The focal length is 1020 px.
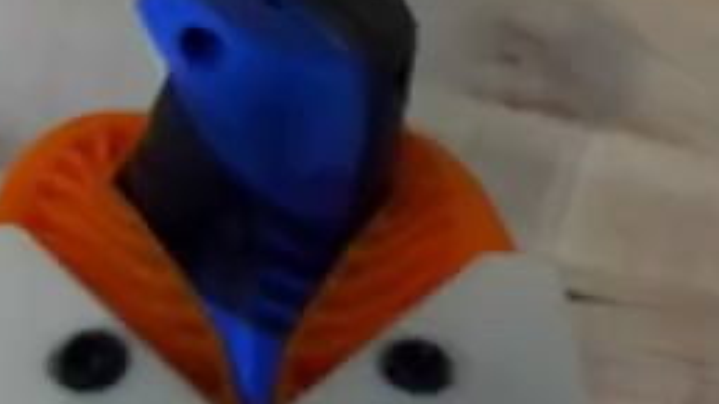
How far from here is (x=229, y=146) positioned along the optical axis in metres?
0.168

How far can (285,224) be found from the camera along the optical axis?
0.169m

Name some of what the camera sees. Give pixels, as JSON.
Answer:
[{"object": "screwdriver", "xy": [257, 71]}]

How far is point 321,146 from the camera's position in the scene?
0.168 meters

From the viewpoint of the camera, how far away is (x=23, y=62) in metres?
0.305

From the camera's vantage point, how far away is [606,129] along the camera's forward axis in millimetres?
349

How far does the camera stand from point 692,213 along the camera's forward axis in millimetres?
364

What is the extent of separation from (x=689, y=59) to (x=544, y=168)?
5.8 cm

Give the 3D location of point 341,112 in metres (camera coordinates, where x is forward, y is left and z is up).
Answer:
(0.168, 0.003, 0.015)

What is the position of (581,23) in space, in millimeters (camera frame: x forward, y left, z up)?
(336, -70, 58)

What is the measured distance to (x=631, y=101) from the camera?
0.348 meters

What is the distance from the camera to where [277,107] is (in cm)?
16.6

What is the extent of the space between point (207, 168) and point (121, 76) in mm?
157
